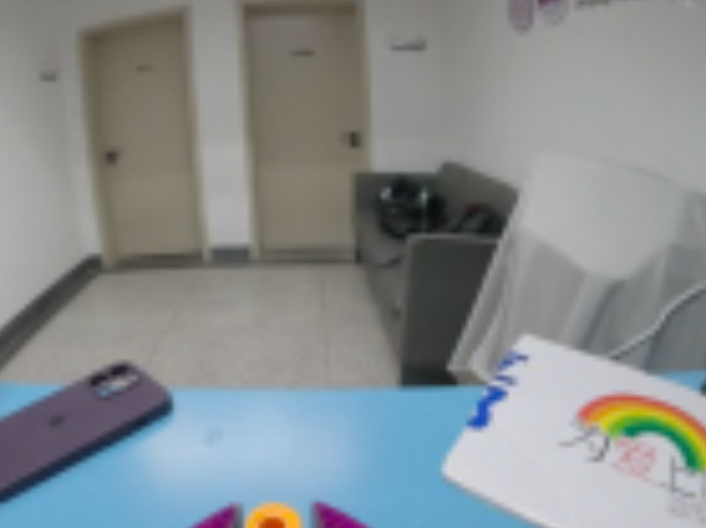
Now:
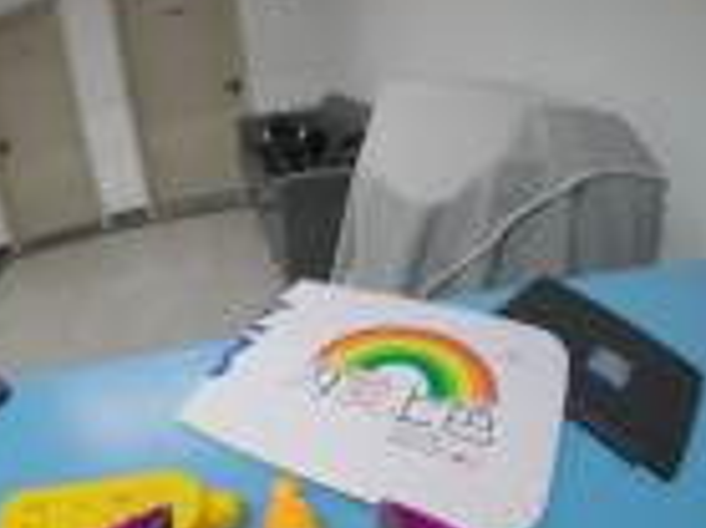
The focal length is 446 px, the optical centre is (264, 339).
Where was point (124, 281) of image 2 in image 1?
[220, 317]
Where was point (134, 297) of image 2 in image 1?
[229, 334]
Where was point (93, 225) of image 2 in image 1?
[193, 256]
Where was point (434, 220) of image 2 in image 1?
[610, 297]
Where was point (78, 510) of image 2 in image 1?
out of view
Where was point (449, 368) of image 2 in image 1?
[693, 440]
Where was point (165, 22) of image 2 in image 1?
[292, 62]
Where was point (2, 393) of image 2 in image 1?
[162, 404]
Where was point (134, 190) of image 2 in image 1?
[240, 227]
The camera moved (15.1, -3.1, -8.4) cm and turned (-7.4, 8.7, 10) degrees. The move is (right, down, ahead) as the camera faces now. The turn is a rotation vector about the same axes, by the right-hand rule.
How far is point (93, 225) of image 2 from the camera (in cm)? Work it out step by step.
In image 1: (193, 256)
Lens distortion: too large to triangulate
Estimated depth ~ 340.0 cm
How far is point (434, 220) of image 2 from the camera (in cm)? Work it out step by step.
In image 1: (610, 297)
Lens distortion: too large to triangulate
Estimated depth ~ 66.0 cm
